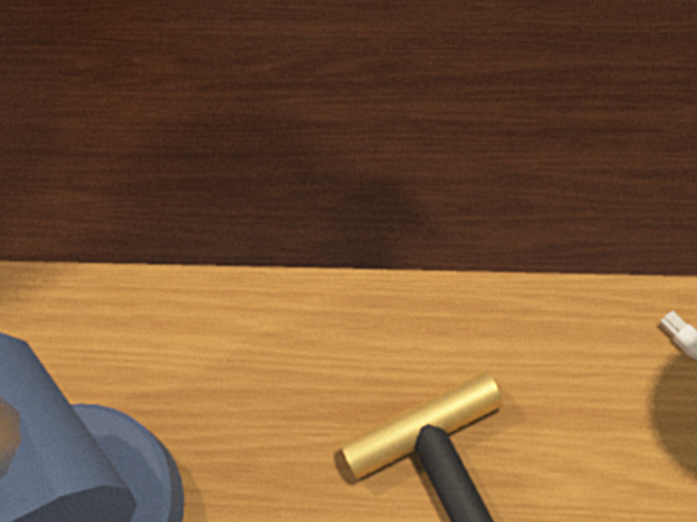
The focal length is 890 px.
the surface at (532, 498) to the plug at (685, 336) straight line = 0.155 metres
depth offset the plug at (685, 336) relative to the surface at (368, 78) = -0.981 metres
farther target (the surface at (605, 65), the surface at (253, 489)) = the surface at (605, 65)
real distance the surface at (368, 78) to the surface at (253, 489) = 1.082 metres
